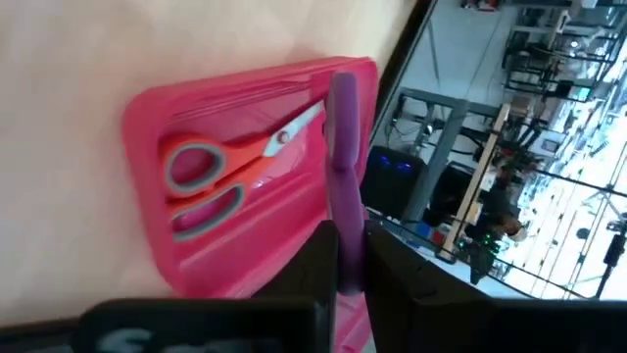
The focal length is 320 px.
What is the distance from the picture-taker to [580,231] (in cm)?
295.2

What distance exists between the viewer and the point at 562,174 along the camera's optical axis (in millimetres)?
3182

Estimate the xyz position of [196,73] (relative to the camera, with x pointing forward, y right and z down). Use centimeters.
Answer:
(18.6, -7.0, -6.1)

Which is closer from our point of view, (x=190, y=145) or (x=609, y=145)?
(x=190, y=145)

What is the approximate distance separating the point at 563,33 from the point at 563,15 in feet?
0.691

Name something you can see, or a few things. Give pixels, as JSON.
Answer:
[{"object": "purple scissors", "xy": [342, 147]}]

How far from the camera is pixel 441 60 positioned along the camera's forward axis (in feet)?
10.253

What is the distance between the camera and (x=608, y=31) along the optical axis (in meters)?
3.412

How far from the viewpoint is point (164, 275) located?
21.8cm

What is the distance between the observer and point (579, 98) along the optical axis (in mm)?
3508

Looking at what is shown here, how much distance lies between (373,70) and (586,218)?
3.697 metres

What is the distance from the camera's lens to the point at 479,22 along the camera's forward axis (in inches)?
144.13

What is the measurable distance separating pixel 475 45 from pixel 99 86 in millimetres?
4578

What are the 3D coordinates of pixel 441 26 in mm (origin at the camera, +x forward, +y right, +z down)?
(2789, 1108, -1330)

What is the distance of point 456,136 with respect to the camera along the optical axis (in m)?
2.410

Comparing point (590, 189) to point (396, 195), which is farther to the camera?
point (590, 189)

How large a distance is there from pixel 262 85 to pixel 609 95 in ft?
14.924

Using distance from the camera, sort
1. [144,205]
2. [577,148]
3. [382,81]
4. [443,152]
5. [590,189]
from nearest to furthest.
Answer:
1. [144,205]
2. [382,81]
3. [443,152]
4. [590,189]
5. [577,148]
